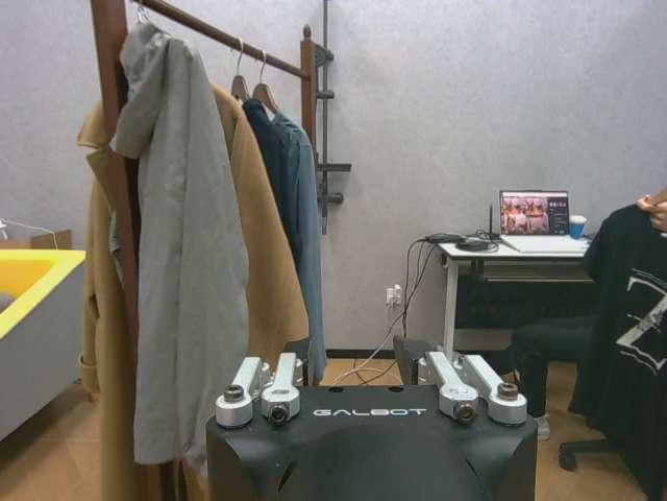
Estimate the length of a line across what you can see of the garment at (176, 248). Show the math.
True size ≈ 16.7 cm
Endpoints: (139, 251), (243, 244)
Apparent size = sqrt((243 - 139)^2 + (251 - 244)^2) = 104 px
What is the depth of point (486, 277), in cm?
181.3
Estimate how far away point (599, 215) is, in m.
2.219
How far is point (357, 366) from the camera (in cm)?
231.6
